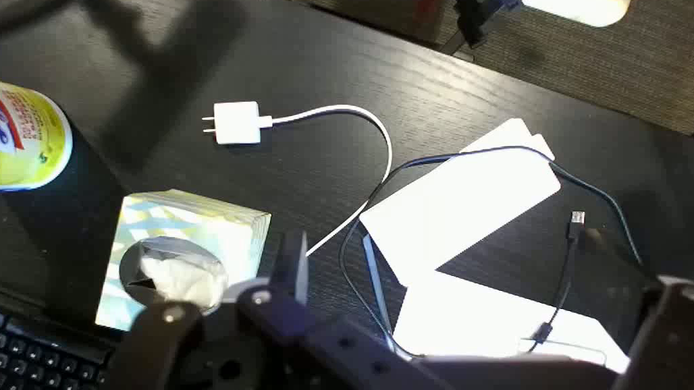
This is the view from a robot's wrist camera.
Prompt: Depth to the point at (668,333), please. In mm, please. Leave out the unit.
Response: 95

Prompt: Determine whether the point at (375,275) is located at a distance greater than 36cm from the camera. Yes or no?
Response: yes

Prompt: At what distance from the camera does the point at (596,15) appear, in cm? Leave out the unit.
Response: 55.1

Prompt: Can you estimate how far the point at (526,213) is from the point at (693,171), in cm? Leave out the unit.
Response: 19.9

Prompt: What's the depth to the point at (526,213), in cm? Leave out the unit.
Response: 56.1

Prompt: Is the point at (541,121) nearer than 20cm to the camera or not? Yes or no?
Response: no

